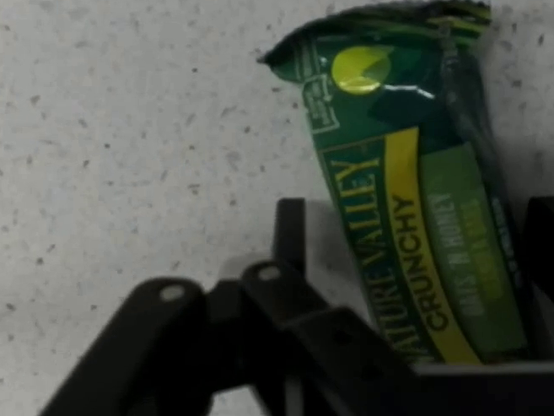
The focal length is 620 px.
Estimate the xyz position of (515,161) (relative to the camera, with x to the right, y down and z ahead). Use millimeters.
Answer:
(63, -12, 160)

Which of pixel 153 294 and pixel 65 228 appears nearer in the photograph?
pixel 153 294

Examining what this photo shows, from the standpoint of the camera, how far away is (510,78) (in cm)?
15.4

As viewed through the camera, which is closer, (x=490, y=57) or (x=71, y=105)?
(x=490, y=57)

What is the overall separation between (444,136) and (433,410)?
77mm

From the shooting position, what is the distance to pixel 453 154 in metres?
0.141

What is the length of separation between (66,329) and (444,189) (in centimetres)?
13.0

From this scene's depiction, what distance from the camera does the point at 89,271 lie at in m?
0.196

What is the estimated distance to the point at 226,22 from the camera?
165mm

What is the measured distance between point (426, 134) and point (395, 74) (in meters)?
0.016

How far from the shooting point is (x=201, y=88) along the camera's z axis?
0.564 ft

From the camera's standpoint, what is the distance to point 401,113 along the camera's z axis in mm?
140

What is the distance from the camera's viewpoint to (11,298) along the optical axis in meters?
0.205

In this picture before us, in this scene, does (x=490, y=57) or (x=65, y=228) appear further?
(x=65, y=228)

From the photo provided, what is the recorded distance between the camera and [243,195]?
0.585 ft

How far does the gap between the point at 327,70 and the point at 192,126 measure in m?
0.049

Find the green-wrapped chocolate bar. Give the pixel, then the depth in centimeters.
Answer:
[409,187], 14.5 centimeters

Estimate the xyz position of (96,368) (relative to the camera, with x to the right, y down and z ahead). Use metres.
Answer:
(-0.027, 0.024, 0.098)
